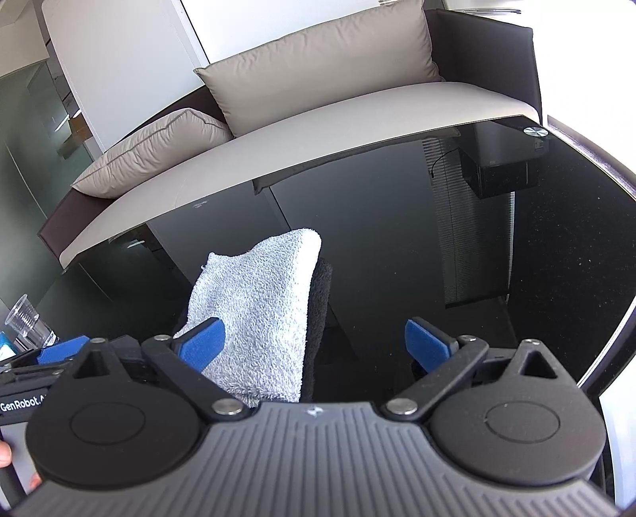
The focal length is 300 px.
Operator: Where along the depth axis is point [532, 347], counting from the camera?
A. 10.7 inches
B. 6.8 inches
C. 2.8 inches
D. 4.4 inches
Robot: C
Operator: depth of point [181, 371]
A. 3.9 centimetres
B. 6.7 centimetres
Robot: B
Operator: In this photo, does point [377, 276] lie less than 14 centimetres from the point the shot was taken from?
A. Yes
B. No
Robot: B
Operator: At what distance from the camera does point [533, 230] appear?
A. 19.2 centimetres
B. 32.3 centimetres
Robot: A
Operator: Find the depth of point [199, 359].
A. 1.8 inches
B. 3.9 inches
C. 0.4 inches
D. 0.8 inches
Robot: B
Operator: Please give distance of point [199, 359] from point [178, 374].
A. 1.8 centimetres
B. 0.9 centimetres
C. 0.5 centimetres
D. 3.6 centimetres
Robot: D
